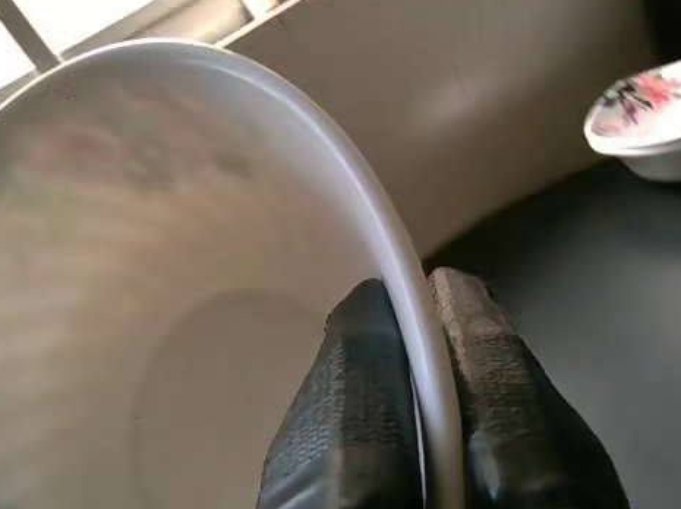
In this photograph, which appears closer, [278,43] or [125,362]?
[125,362]

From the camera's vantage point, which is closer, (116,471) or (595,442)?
(595,442)

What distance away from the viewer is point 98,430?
0.149m

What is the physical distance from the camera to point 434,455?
6.0 centimetres

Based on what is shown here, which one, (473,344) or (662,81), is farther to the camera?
(662,81)

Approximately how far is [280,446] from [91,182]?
86 mm

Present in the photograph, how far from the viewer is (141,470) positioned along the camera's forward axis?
14.8 centimetres

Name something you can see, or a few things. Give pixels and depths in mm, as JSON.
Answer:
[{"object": "bowl", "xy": [109, 353], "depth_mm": 148}]

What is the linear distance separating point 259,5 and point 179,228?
400 mm

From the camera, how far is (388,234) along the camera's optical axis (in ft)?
0.225

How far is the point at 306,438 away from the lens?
61 millimetres

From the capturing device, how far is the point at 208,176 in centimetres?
12.4

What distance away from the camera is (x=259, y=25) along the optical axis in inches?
17.29

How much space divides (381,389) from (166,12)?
0.500 meters

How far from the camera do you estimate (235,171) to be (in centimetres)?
11.9

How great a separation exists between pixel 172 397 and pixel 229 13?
1.419ft

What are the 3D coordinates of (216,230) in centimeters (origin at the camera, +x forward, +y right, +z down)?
(13.5, -2.8, -0.6)

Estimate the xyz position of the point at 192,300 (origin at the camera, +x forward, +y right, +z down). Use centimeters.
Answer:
(14.6, -3.6, 1.1)
